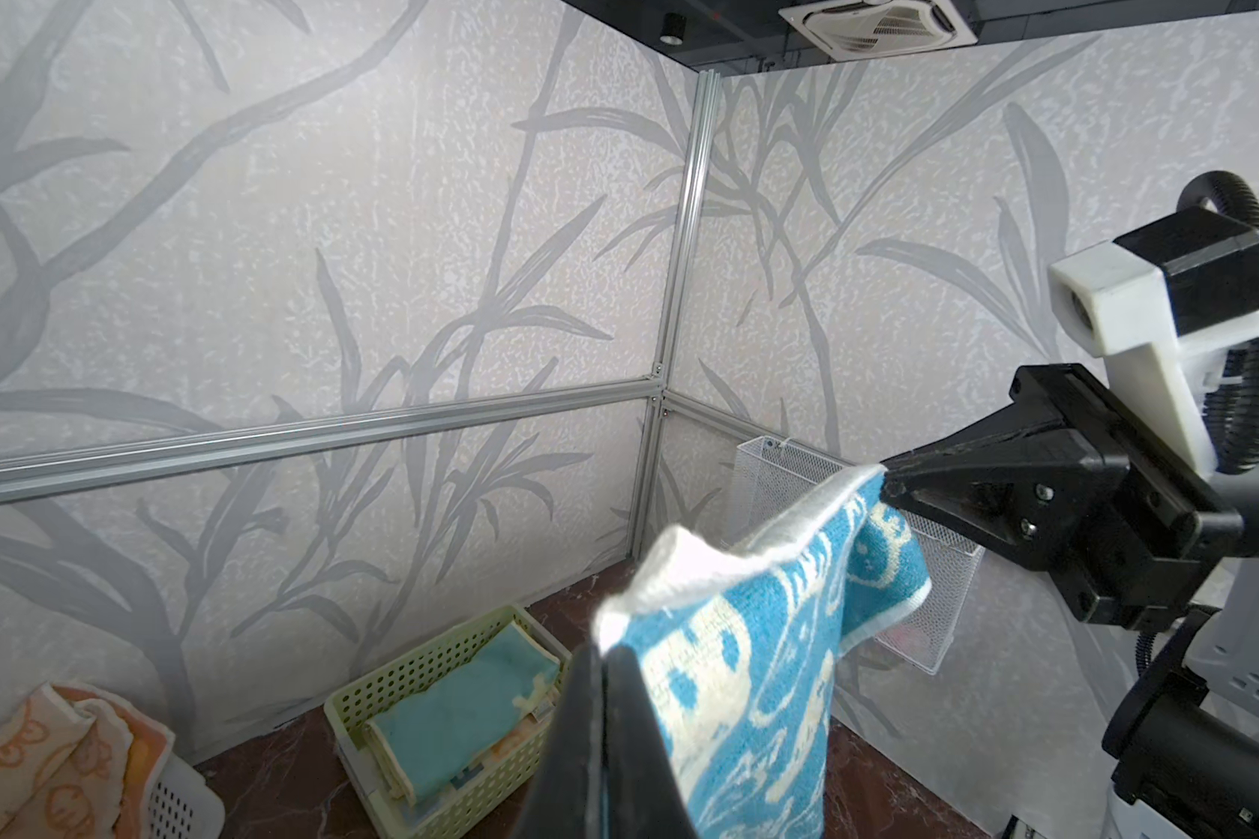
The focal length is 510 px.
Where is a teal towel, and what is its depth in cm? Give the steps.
Location: (443, 724)
Edges: (446, 675), (493, 743)
Span in the image = √((493 − 446)² + (743 − 675)²) = 83 px
Physical span ≈ 11.4 cm
Distance = focal length × physical span / span in the image = 510 × 11.4 / 83 = 70.0 cm
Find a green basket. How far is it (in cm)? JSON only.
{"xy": [439, 656], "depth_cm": 73.9}
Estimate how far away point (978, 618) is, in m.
0.71
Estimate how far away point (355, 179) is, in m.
0.61
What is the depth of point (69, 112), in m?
0.44
